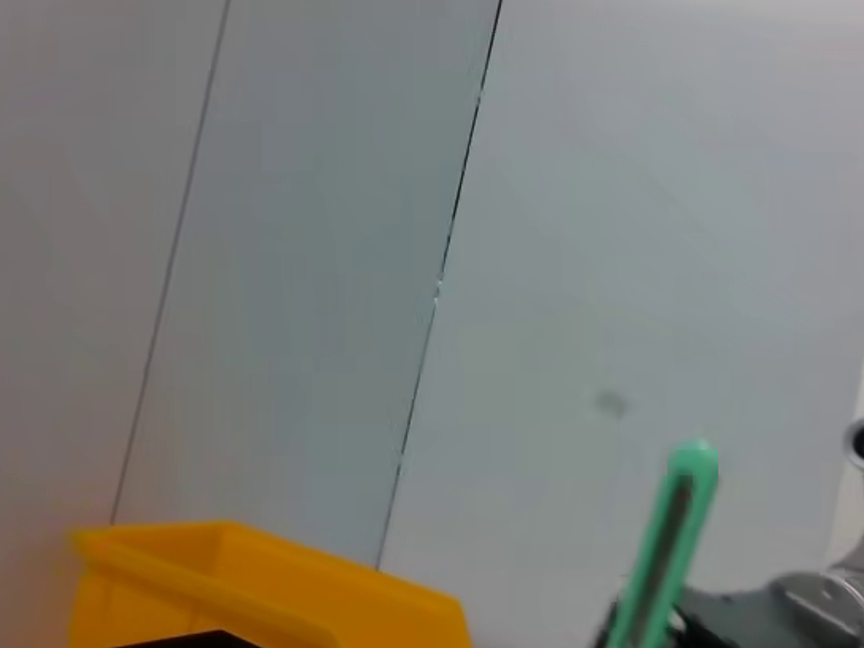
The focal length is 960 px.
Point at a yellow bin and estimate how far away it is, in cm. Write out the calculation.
Position in the image: (390, 637)
Endpoints: (72, 625), (465, 625)
Size in pixels = 465 - 72 = 393 px
Real size ≈ 22.5 cm
Distance = focal length × real size / size in pixels = 960 × 22.5 / 393 = 55.0 cm
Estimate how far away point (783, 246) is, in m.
0.888
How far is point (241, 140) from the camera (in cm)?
67.5
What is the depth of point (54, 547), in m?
0.590
